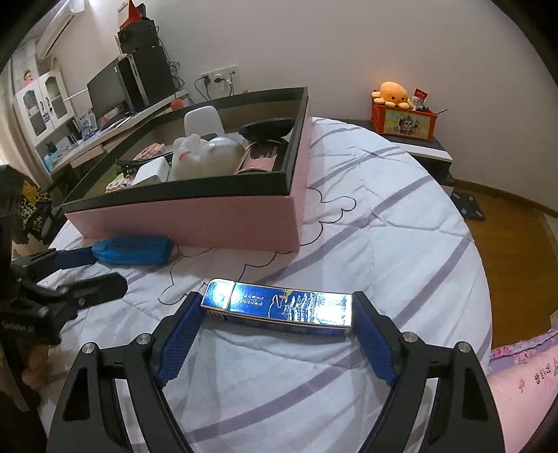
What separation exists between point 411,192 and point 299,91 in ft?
0.67

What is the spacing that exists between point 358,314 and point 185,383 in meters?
0.10

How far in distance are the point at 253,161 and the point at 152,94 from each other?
119.6cm

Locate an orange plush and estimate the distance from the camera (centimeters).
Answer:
[392, 94], 71.3 centimeters

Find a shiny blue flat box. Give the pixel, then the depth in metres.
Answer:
[279,305], 0.104 metres

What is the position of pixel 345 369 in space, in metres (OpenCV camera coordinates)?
(0.034, 0.064, 0.087)

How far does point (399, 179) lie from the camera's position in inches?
6.65

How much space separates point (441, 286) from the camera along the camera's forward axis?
0.10 metres

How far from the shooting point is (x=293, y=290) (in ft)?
0.35

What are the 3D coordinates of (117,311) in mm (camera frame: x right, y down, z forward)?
(-123, 57, 128)

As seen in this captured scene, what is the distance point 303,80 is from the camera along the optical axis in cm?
93.2

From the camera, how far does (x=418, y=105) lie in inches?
30.75

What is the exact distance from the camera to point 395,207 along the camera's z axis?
14.8 cm

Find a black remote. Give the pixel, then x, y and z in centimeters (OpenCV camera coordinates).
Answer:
(266, 127), at (-0.6, -8.1, 14.1)

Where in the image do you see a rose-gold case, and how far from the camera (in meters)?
(259, 156), 0.145 meters

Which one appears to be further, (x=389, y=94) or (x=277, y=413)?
(x=389, y=94)

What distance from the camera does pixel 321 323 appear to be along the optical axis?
95mm

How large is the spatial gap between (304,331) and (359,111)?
4.163ft

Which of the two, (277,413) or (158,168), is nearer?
(277,413)

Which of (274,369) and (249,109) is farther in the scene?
(249,109)

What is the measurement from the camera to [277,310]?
0.334ft

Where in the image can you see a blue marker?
(132, 250)
